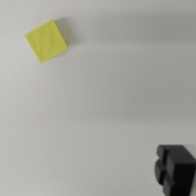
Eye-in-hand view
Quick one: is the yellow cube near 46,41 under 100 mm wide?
yes
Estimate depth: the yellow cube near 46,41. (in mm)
Around 385 mm.
